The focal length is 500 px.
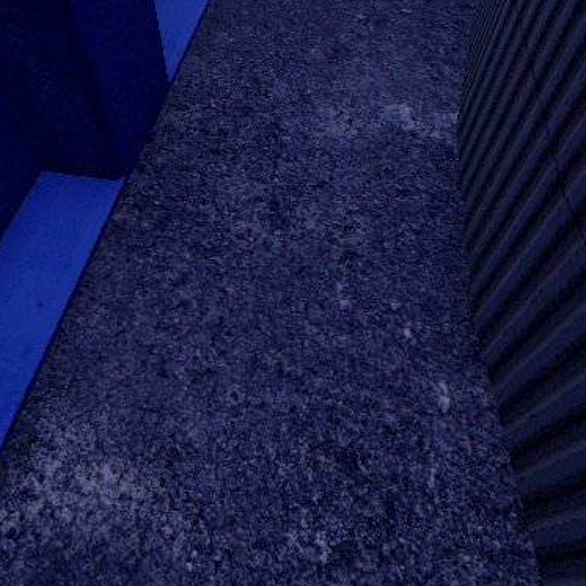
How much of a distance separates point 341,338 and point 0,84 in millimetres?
2140

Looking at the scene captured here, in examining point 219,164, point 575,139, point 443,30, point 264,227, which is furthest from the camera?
point 443,30

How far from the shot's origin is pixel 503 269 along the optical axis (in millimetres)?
2302

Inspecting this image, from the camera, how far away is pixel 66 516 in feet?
6.95

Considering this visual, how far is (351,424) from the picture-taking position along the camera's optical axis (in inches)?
92.6

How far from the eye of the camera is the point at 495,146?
2.55 meters

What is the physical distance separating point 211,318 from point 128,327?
41cm

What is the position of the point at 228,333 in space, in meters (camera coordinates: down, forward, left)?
(0.19, 2.54, 0.32)

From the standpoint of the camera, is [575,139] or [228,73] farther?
[228,73]

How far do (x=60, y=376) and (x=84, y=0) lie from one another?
1722 millimetres

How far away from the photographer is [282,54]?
371 centimetres

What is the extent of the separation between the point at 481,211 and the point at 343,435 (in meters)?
1.37

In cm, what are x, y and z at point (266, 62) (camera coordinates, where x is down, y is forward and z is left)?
(-177, 365, 20)

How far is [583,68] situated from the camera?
173 cm

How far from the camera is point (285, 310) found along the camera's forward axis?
2617 millimetres

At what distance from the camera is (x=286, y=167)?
3.12 m

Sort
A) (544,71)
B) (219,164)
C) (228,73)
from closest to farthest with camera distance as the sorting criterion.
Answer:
(544,71)
(219,164)
(228,73)

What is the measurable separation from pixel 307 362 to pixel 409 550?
857 millimetres

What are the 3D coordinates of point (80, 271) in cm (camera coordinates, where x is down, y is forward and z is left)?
(-13, 262, 111)

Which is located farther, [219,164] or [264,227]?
[219,164]

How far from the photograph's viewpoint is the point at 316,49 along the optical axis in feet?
12.3

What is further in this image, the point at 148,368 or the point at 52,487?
the point at 148,368

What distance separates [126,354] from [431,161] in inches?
86.0
